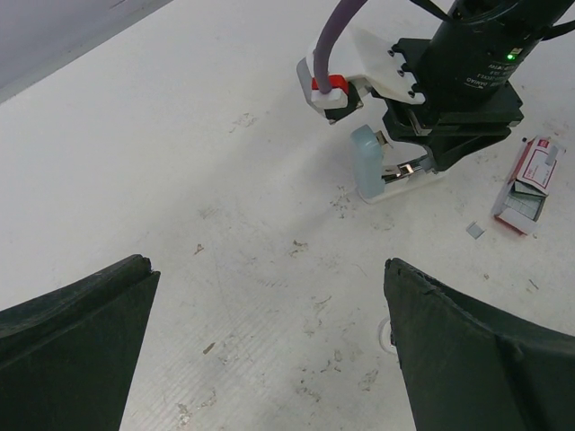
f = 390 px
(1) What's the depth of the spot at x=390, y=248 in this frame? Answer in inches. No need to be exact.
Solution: approx. 15 inches
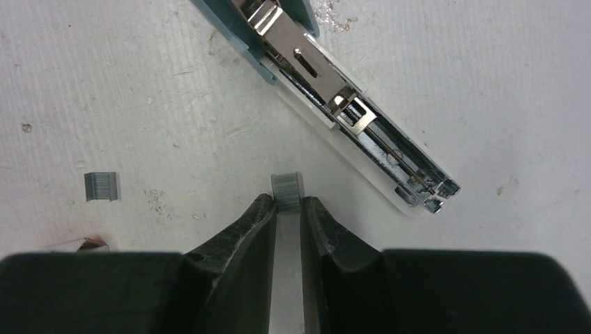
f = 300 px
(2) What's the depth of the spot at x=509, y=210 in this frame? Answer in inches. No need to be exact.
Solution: approx. 6 inches
